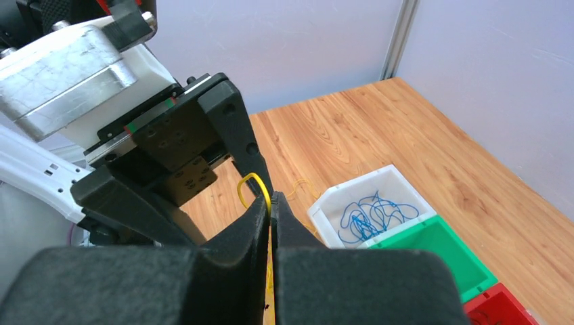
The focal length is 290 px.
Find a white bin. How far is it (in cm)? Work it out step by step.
Location: (385, 181)
Edge pixels: (318, 232), (412, 187)
Span in pixels = √((412 − 318)² + (232 − 187)²) = 104 px
Actual span ≈ 18.5 cm
Depth = focal length × actual span / span in pixels = 290 × 18.5 / 104 = 51.6 cm
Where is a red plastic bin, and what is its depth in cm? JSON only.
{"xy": [495, 308], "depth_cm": 41.7}
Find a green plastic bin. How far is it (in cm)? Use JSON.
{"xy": [429, 236], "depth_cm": 49.3}
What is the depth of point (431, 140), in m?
0.71
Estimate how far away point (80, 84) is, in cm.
10.2
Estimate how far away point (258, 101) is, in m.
0.80
